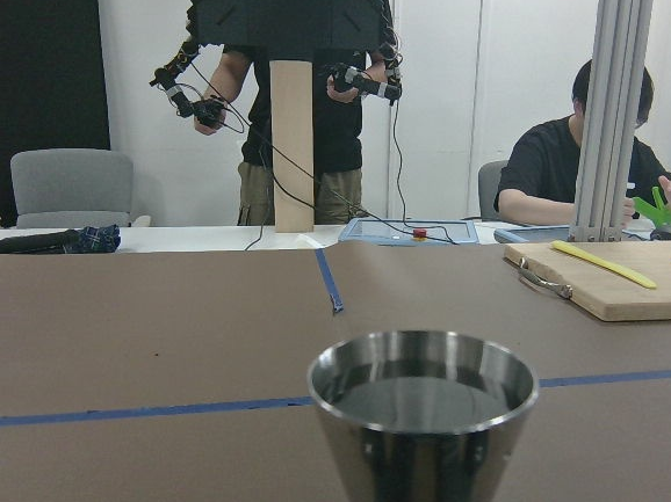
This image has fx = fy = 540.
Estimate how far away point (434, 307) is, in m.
0.512
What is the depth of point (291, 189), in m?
1.302
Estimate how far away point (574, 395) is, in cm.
35.4
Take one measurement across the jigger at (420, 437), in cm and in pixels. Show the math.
True size ~ 5.8 cm
Endpoints: (326, 437), (517, 437)
Apparent size = 517 - 326 = 191 px
